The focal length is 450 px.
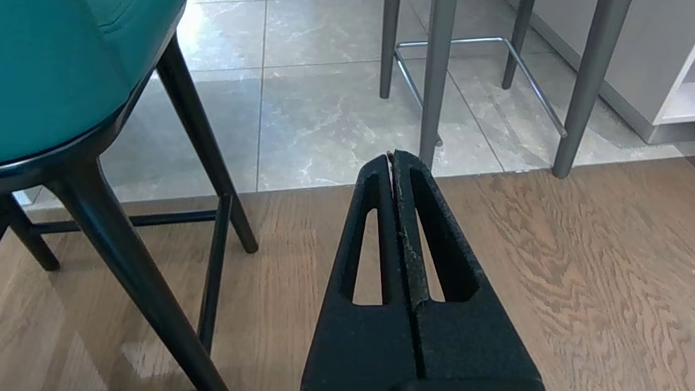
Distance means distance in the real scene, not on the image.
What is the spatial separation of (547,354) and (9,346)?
3.156ft

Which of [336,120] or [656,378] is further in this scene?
[336,120]

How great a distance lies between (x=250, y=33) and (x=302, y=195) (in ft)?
3.07

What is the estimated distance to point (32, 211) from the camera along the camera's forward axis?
1054mm

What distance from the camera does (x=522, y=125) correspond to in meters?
1.30

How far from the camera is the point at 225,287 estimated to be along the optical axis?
914mm

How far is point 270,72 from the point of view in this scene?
1521mm

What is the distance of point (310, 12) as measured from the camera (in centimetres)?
188.8

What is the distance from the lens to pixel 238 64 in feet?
5.12

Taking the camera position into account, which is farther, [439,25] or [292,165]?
[292,165]

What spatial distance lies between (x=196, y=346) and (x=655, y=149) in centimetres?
125.3

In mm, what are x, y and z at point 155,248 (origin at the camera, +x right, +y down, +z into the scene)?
(-413, 112, 984)

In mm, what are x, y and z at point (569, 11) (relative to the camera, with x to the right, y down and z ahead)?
(709, -589, 1418)

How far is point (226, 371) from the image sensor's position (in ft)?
2.60

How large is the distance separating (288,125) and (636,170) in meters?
0.94

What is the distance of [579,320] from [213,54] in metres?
1.41

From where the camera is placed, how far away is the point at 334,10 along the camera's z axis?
6.192 ft

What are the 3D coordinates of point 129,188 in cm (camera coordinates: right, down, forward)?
(-53.2, -1.8, 111.3)

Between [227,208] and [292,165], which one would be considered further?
[292,165]

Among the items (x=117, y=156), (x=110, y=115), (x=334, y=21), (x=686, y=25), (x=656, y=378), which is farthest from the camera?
(x=334, y=21)

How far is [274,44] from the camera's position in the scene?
1671mm

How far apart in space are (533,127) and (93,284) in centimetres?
116.9

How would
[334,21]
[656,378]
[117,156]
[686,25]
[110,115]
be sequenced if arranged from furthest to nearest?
[334,21], [117,156], [686,25], [656,378], [110,115]
